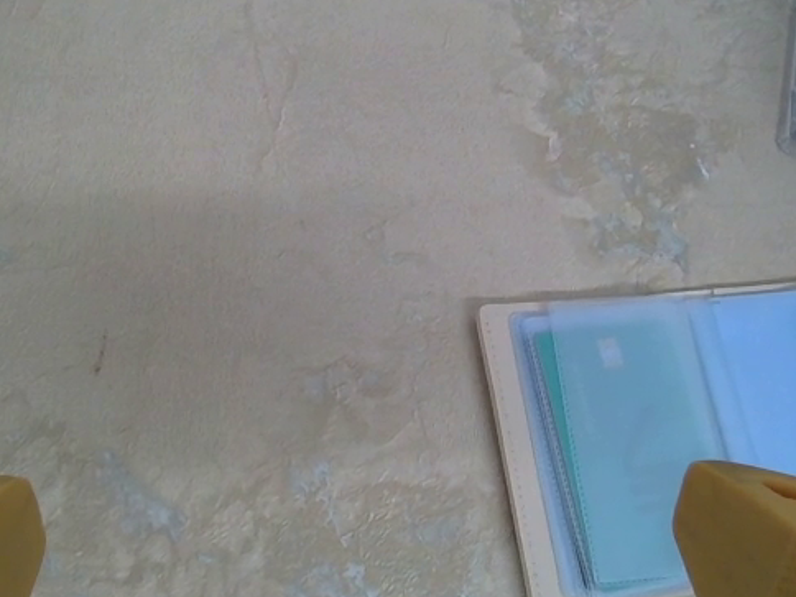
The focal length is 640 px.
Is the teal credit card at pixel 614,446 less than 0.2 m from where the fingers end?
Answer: yes
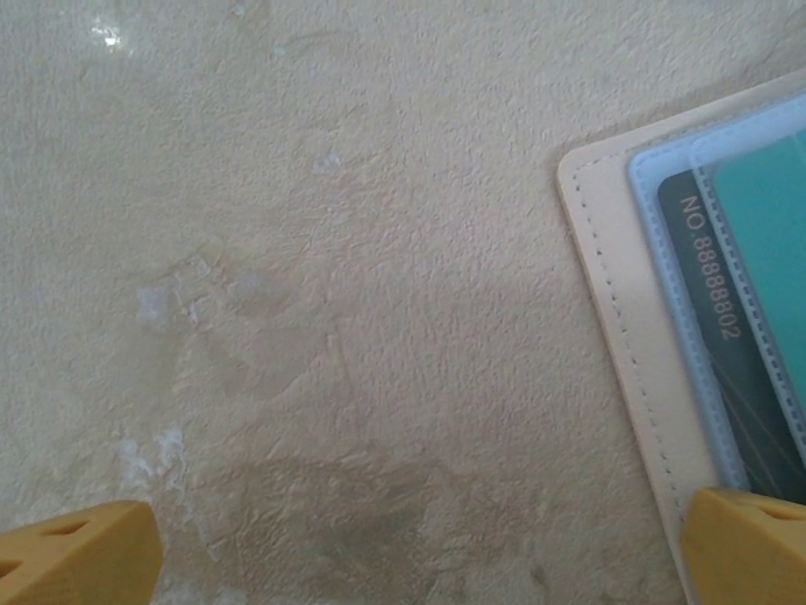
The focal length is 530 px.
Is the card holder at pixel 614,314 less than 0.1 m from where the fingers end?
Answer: yes
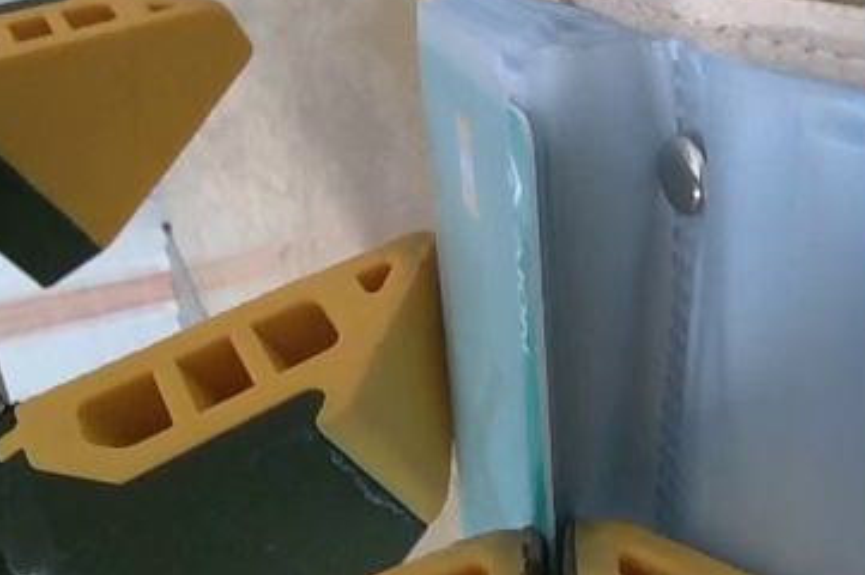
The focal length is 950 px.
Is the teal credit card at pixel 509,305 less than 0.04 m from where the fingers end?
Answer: yes
